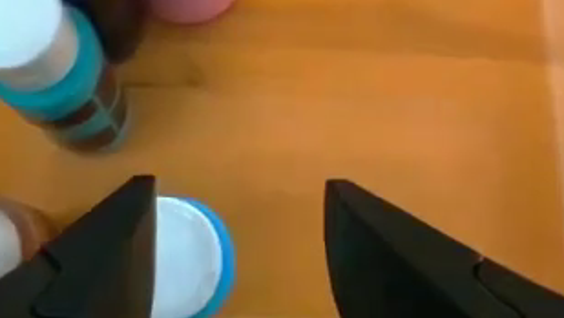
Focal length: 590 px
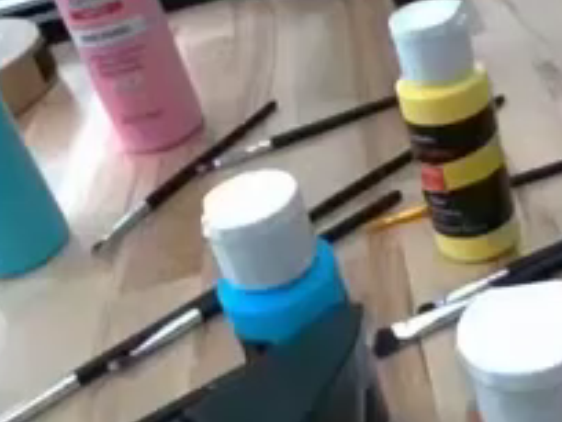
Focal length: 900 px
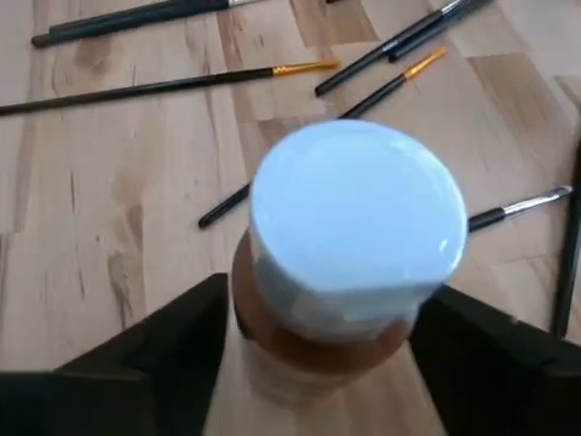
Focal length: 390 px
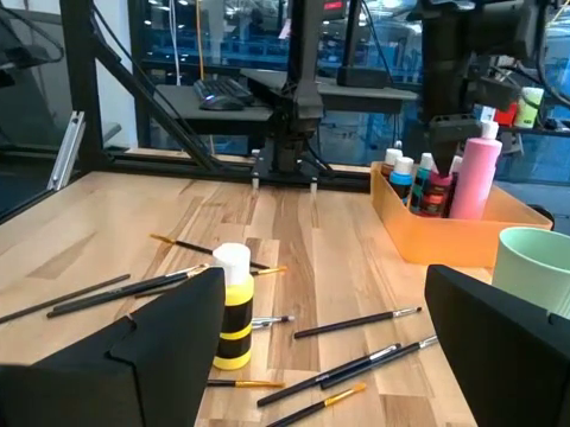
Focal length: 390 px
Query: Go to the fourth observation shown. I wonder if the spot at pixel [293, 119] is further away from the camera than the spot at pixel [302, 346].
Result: Yes
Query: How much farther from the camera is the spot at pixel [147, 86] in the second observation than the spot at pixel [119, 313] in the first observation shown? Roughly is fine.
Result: 43 centimeters
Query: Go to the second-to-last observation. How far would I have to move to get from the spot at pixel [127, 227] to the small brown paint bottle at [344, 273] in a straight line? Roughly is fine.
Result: 12 centimeters
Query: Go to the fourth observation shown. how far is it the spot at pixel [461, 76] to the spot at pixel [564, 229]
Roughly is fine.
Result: 300 centimeters
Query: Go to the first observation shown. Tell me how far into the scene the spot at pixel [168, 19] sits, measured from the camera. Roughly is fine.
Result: 24 centimeters
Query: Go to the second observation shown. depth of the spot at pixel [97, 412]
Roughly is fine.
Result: 34 centimeters
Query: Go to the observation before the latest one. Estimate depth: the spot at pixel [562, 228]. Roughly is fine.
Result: 17 centimeters
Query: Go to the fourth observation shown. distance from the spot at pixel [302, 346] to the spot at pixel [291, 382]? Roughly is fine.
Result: 4 centimeters
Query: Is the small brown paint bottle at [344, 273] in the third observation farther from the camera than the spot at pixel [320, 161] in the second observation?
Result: No
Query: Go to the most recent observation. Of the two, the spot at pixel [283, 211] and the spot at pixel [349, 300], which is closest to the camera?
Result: The spot at pixel [349, 300]
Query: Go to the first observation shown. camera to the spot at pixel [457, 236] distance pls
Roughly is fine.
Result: 24 centimeters
